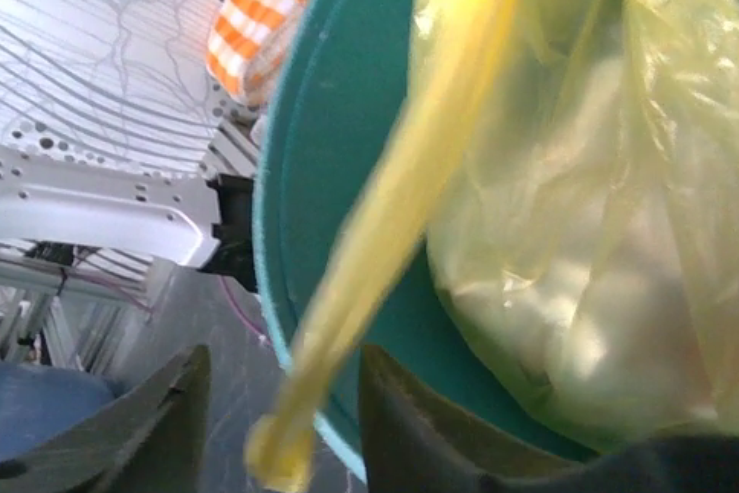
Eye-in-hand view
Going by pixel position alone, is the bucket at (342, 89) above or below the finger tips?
In the picture, the bucket at (342, 89) is above the finger tips.
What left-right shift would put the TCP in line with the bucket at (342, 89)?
From here, 2.7 centimetres right.
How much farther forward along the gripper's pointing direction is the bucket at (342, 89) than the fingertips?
Close to 14.8 centimetres.
